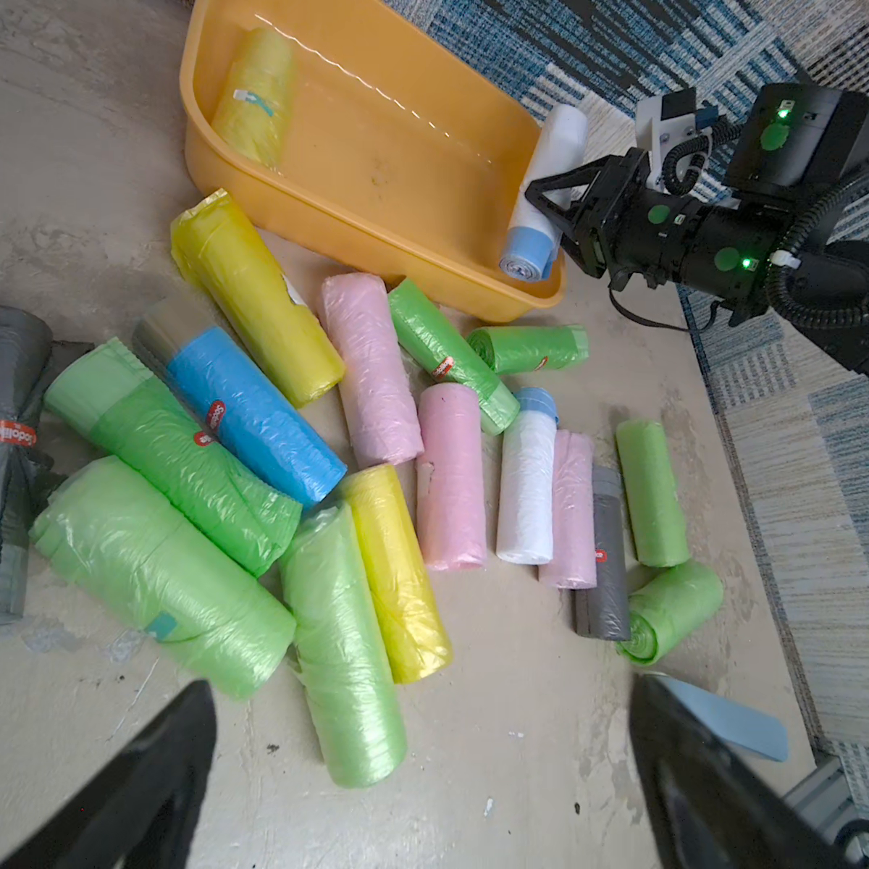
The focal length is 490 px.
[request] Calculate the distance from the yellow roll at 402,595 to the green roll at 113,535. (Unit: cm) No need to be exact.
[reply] About 16 centimeters.
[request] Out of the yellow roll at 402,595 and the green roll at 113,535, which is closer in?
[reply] The green roll.
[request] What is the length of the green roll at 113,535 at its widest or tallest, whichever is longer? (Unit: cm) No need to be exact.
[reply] About 13 centimeters.
